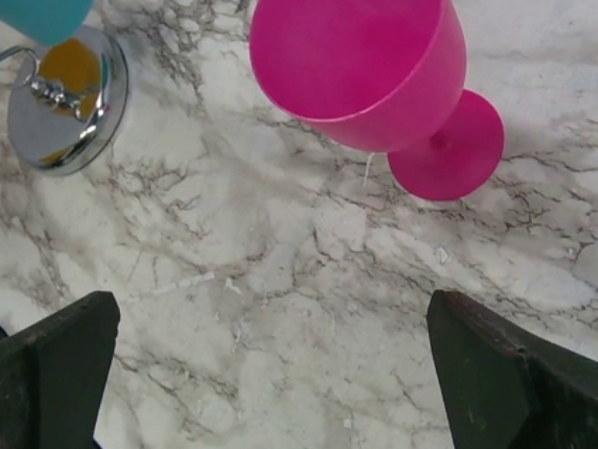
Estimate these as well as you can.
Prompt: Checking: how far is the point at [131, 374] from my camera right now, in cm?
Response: 44.5

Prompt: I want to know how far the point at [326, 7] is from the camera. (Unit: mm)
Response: 254

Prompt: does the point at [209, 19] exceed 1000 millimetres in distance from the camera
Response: no

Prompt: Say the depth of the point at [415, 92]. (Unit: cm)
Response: 20.7

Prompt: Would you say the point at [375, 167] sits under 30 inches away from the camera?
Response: yes

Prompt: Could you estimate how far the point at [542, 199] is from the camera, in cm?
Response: 32.5

